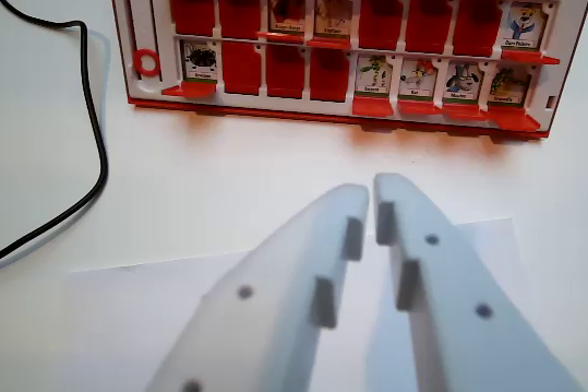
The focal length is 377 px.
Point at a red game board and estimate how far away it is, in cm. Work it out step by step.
Position in the image: (133, 5)
Edge pixels: (115, 17), (583, 17)
Apparent size = 583 - 115 = 468 px
Physical size ~ 30.7 cm
Distance = focal length * physical size / apparent size = 377 * 30.7 / 468 = 24.7 cm
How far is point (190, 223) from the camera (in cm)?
25.8
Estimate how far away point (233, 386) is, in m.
0.050
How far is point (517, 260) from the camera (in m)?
0.249
